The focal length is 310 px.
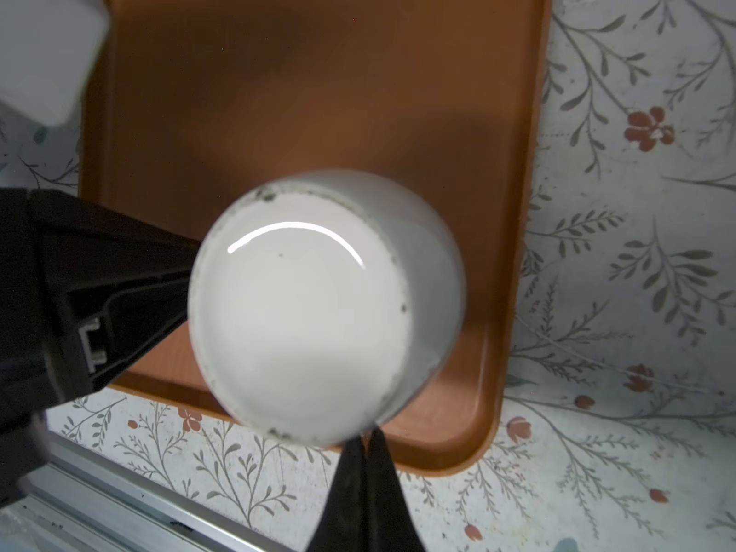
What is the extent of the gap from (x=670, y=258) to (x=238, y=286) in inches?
6.99

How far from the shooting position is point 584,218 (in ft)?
0.473

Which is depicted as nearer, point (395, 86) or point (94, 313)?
point (94, 313)

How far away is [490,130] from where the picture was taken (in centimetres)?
14.9

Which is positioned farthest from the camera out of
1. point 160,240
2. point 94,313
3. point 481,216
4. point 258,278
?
point 481,216

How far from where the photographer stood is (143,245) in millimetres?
120

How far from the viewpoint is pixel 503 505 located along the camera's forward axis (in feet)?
0.520

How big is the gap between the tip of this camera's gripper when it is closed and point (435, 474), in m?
0.077

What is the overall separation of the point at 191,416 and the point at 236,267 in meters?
0.168

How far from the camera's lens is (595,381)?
5.75 inches

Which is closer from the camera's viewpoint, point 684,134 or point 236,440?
point 684,134

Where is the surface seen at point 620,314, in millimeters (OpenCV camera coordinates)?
(116, 16, 142)

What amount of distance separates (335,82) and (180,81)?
0.104 meters

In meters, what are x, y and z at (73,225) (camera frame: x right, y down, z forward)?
(-0.101, -0.016, 0.105)

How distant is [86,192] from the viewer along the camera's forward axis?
0.202m

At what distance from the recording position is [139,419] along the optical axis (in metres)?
0.215

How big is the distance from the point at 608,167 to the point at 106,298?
210mm

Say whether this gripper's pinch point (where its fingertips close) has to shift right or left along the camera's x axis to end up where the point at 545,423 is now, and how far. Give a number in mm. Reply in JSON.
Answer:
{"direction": "right", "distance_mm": 88}

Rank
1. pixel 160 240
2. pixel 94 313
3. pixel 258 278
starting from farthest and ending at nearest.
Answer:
pixel 160 240, pixel 94 313, pixel 258 278

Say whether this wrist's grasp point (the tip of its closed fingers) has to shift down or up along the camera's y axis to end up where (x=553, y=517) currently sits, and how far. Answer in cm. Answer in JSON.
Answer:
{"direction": "down", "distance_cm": 6.2}

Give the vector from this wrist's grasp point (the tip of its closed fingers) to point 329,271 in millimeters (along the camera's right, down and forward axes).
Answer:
(-8, -50, -17)

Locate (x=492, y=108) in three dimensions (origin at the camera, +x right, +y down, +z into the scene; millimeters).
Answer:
(60, -76, 148)

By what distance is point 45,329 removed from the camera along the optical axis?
86 mm

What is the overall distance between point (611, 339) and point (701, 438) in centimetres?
5.2

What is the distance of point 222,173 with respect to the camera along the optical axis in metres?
0.186

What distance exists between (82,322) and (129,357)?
0.113 ft
